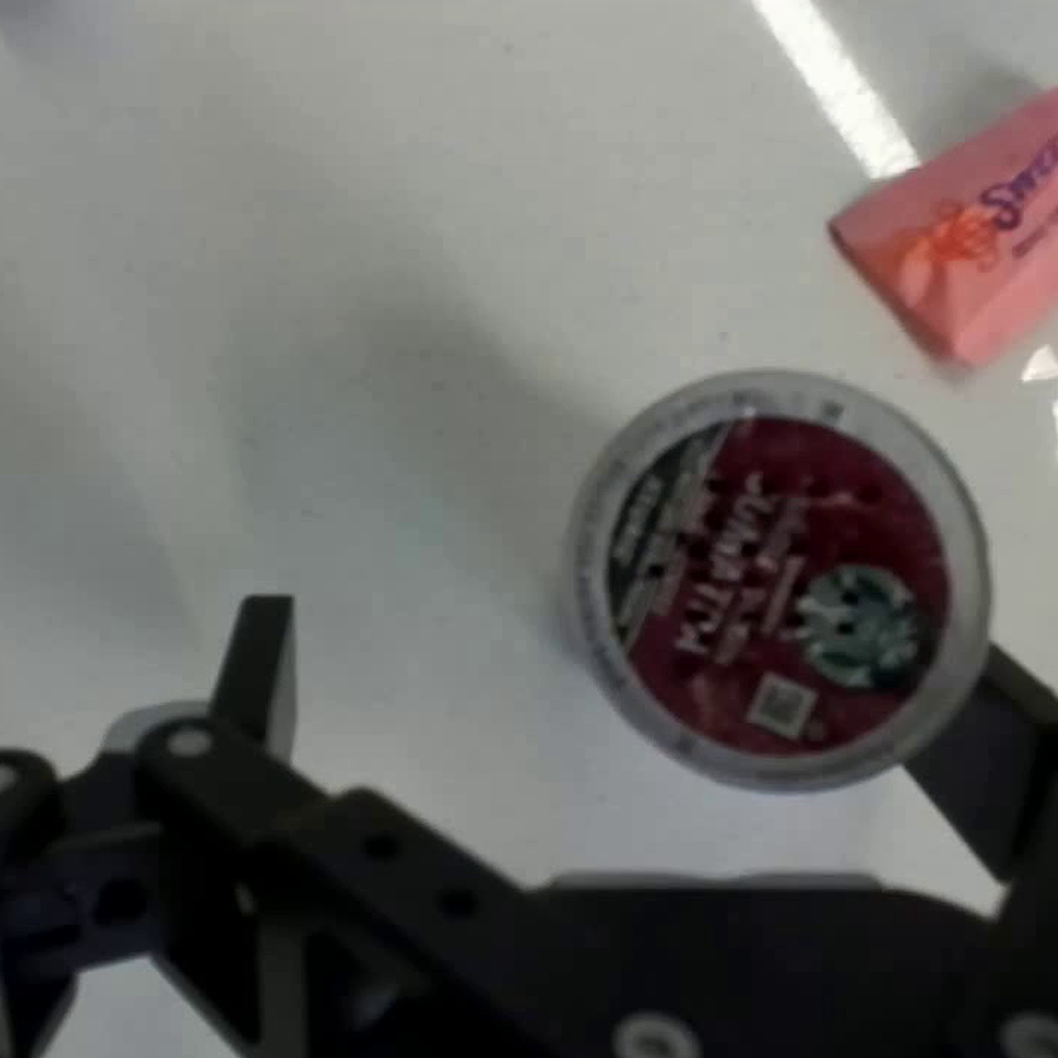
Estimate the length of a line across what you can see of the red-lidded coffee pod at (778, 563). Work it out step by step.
Physical span: about 4.8 cm
Endpoints: (778, 372), (778, 789)
Span in pixels = 789 - 372 = 417 px
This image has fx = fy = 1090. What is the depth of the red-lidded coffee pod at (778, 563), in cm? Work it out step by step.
Depth = focal length * physical span / span in pixels = 1090 * 4.8 / 417 = 12.5 cm
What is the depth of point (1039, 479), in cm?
17.5
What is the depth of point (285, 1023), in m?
0.099
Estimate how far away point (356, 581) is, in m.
0.177
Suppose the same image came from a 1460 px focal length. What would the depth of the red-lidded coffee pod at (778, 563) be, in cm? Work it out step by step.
Depth = focal length * physical span / span in pixels = 1460 * 4.8 / 417 = 16.8 cm
